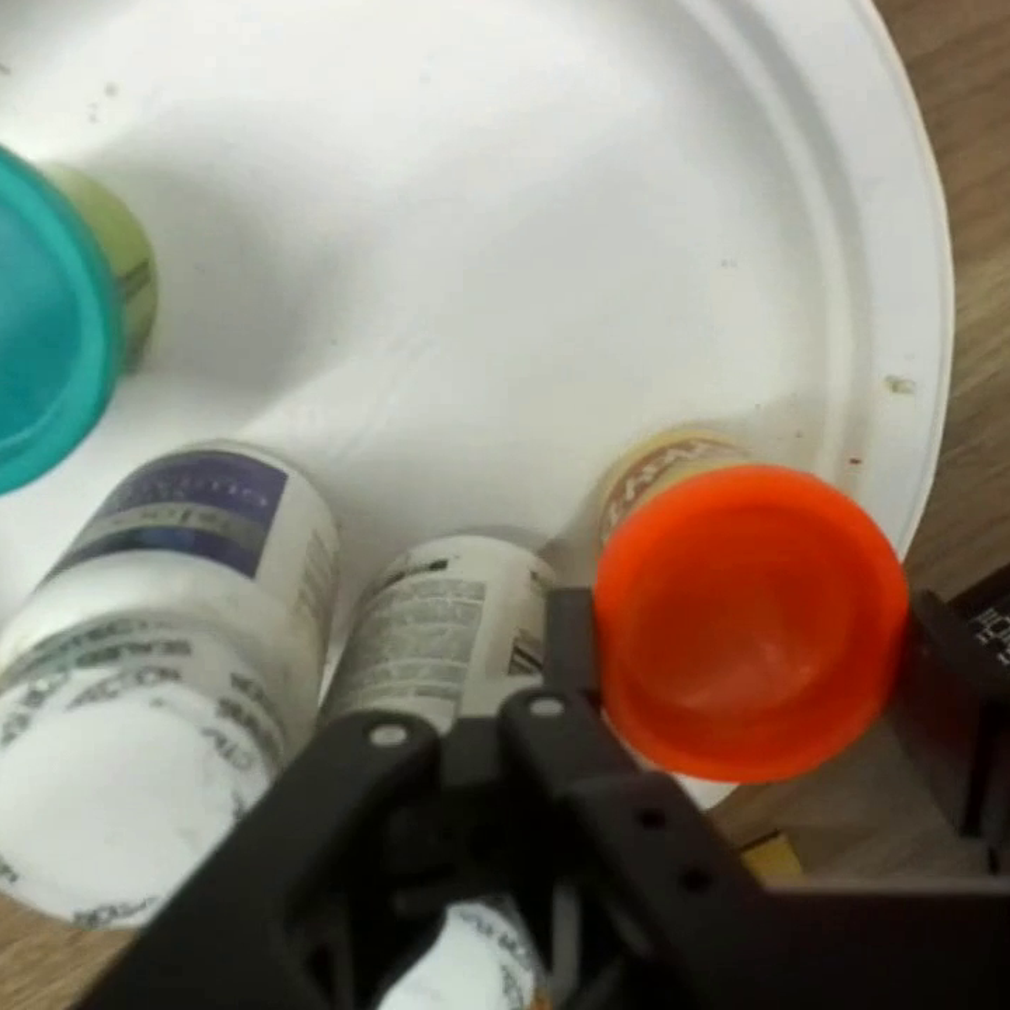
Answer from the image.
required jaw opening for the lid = 4.8 cm.
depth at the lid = 16.0 cm.
